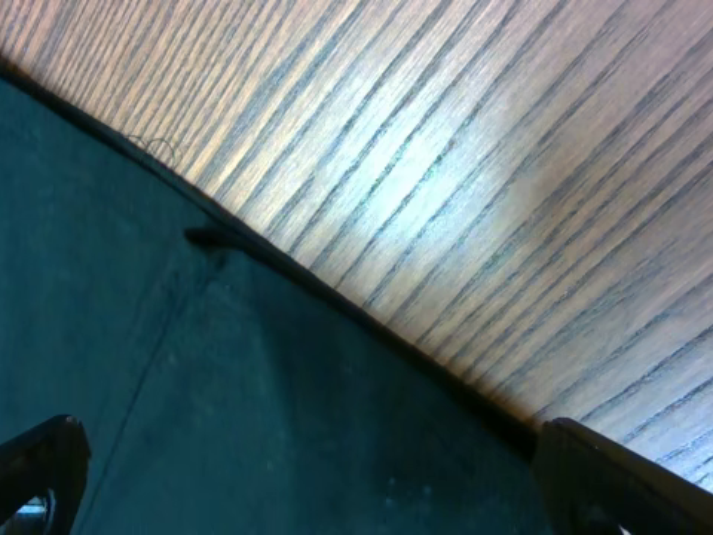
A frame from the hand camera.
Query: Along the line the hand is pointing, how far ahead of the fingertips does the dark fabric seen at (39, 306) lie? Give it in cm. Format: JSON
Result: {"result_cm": 10.3}
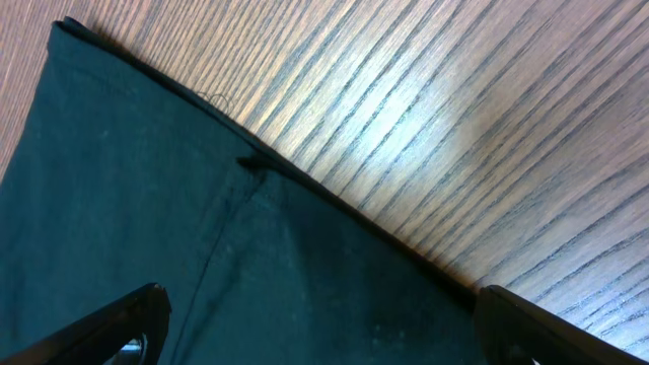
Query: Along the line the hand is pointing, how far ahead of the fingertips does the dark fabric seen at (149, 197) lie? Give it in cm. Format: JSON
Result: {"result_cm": 10.1}
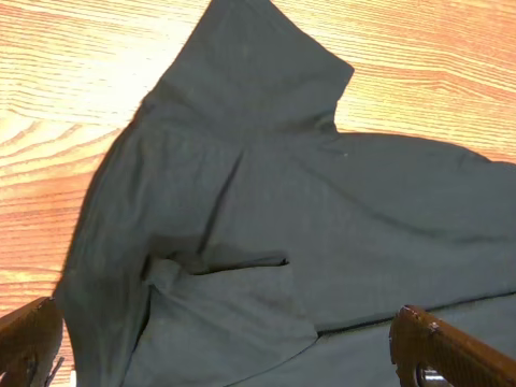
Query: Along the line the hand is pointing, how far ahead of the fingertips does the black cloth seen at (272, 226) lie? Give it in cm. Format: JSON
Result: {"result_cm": 22.4}
